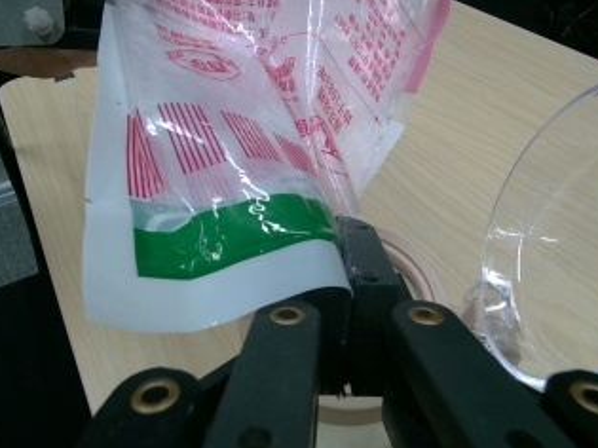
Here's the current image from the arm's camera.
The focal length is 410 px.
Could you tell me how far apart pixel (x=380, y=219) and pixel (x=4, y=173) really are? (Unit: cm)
135.9 centimetres
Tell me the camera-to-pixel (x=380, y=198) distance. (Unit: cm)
32.1 centimetres
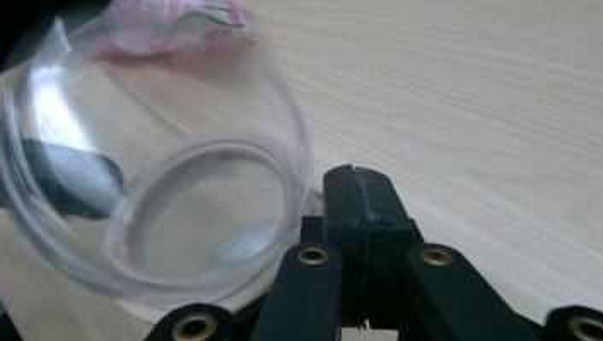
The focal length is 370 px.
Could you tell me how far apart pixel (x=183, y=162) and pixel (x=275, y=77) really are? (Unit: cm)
17.9 centimetres
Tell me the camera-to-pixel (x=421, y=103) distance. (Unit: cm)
27.0 centimetres
